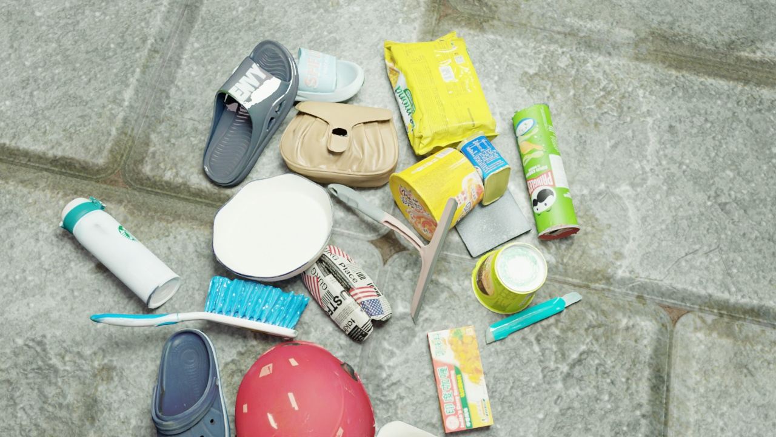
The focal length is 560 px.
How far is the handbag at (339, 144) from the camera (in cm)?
97.0
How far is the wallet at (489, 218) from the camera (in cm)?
97.8
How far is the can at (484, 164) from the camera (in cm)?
95.0
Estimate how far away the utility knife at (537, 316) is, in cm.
93.1
